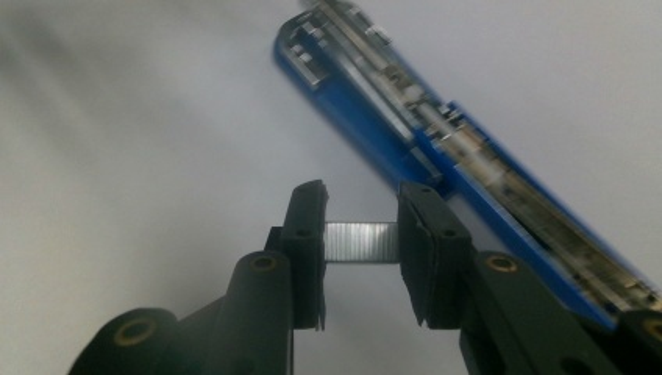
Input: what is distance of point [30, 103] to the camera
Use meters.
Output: 0.189 m
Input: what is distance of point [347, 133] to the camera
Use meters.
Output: 0.176 m
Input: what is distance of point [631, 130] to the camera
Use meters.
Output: 0.185 m
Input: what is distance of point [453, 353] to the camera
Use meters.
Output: 0.145 m
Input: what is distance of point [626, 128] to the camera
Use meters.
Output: 0.185 m
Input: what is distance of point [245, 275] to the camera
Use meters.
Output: 0.066 m
